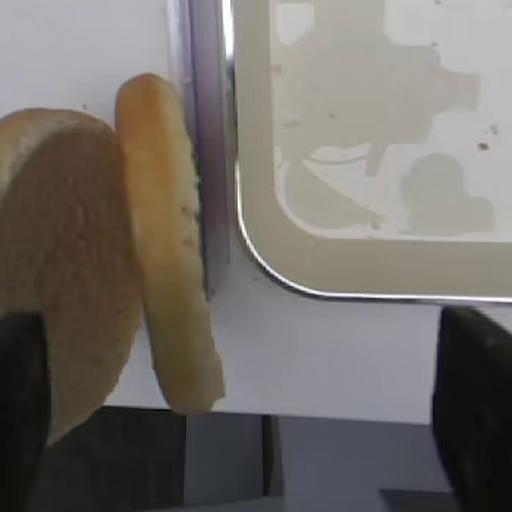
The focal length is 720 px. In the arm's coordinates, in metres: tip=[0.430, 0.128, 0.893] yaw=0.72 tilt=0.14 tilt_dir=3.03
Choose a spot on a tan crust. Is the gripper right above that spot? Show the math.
Tan crust: at (151, 125)
Going straight down, the gripper lands at: (270, 185)
Gap right in the picture ≈ -0.026 m
Gap up in the picture ≈ 0.031 m
Picture right, in the arm's axes = (cos(yaw), sin(yaw)) = (cos(0.72), sin(0.72)) = (0.752, 0.659)
Picture up, in the arm's axes = (-sin(yaw), cos(yaw)) = (-0.659, 0.752)
Move = gap right × picture right + gap up × picture up = -0.026 × (0.752, 0.659) + 0.031 × (-0.659, 0.752) = (-0.040, 0.006) m
Target = tip + move = (0.430, 0.128) + (-0.040, 0.006) = (0.390, 0.134) m
Length of the move = √((-0.040)² + 0.006²) = 0.040 m
Lined up (within 0.02 m)? 0.040 ≥ 0.02, so no
